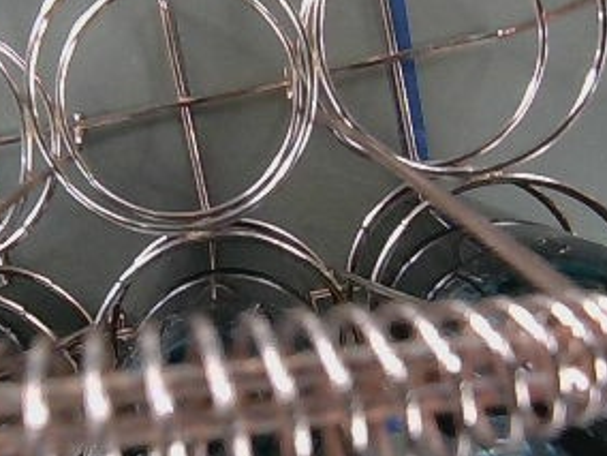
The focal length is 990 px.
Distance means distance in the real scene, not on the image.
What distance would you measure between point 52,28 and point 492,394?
0.337 meters

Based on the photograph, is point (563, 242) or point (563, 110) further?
point (563, 110)

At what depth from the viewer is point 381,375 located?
0.300ft

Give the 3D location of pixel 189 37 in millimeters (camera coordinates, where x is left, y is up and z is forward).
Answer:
(46, 77, 399)

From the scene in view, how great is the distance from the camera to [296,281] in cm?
41.1

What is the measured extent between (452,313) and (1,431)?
0.044 metres

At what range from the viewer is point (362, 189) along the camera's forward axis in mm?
408

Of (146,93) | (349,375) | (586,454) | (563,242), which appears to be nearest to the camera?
(349,375)

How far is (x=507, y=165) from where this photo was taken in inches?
16.05

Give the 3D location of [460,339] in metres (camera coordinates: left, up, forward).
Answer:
(-0.015, -0.010, 0.094)

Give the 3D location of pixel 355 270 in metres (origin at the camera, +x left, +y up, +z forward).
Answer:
(-0.021, -0.018, 0.411)

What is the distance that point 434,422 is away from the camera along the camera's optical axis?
0.097 meters

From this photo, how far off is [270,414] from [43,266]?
1.089ft

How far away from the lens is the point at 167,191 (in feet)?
1.329

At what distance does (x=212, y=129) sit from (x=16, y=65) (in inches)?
3.31

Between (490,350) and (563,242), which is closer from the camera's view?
(490,350)

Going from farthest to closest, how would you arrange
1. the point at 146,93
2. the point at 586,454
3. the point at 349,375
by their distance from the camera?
1. the point at 146,93
2. the point at 586,454
3. the point at 349,375

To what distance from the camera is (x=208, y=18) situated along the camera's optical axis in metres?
0.399

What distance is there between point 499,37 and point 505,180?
2.30 inches

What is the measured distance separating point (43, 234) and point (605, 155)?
0.767 feet

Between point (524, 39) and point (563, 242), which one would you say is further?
point (524, 39)

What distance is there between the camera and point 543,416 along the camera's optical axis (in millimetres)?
105

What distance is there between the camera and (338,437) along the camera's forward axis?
9.5 cm
